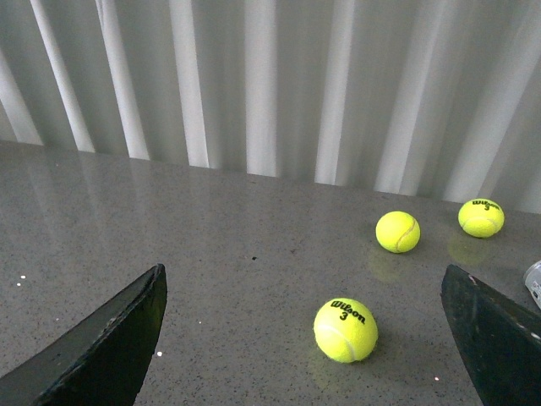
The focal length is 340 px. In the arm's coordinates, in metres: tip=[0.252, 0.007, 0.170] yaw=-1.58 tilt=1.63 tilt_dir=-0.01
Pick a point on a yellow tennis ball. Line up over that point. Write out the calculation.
Yellow tennis ball: pixel (346, 331)
Where the gripper would land: below the image
Error right in the image ≈ 0.075 m
Error up in the image ≈ 0.177 m
Image right, in the arm's axes = (cos(yaw), sin(yaw)) = (cos(-1.58), sin(-1.58)) = (-0.009, -1.000)
Image up, in the arm's axes = (-sin(yaw), cos(yaw)) = (1.000, -0.009)
Move = error right × image right + error up × image up = 0.075 × (-0.009, -1.000) + 0.177 × (1.000, -0.009) = (0.176, -0.077) m
Goal = tip + move = (0.252, 0.007) + (0.176, -0.077) = (0.428, -0.070) m
Distance to move = √(0.176² + (-0.077)²) = 0.192 m
Lined up to begin with (within 0.02 m)? 0.192 ≥ 0.02, so no
